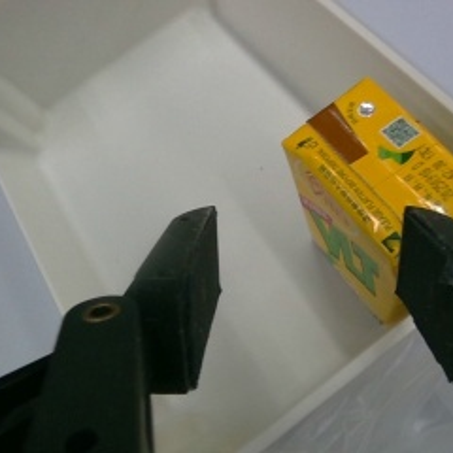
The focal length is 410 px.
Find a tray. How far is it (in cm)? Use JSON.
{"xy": [129, 100], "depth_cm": 30.0}
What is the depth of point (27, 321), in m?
0.256
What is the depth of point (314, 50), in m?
0.232
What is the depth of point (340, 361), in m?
0.212
